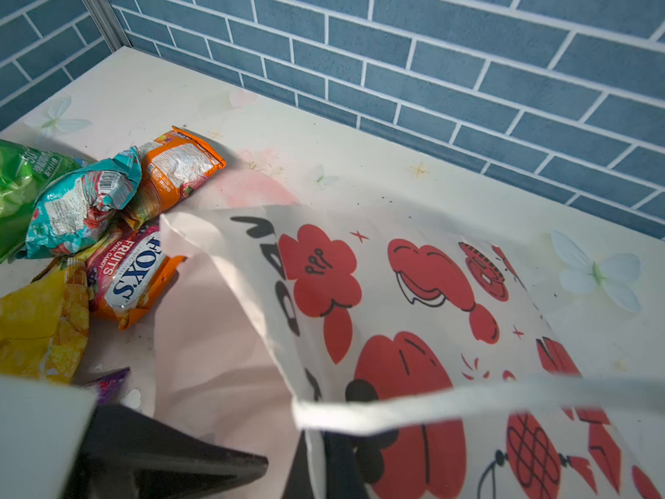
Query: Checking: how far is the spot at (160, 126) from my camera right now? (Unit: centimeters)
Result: 46.8
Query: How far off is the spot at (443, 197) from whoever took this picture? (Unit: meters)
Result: 0.412
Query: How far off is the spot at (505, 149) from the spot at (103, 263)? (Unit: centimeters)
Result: 53.4
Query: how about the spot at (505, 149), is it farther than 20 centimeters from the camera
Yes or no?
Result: yes
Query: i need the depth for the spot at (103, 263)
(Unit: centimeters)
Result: 29.9
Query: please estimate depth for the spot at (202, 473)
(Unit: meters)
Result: 0.117
